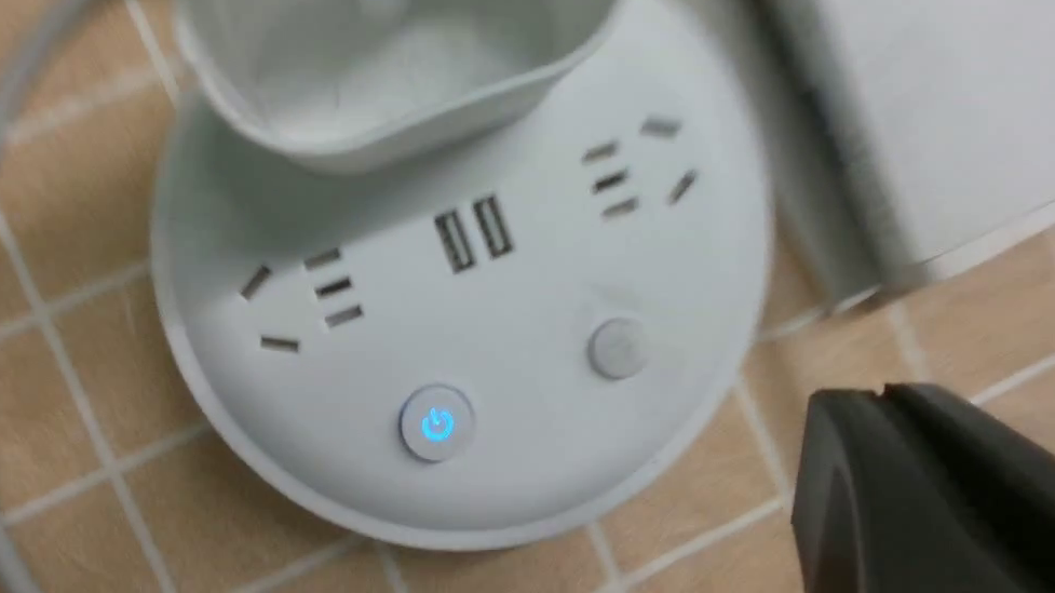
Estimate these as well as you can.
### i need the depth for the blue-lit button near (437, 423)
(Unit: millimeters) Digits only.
210

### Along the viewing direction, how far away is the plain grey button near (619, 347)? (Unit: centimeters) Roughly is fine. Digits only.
22

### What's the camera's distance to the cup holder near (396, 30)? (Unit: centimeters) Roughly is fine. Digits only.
20

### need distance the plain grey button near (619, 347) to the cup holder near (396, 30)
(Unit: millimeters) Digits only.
85

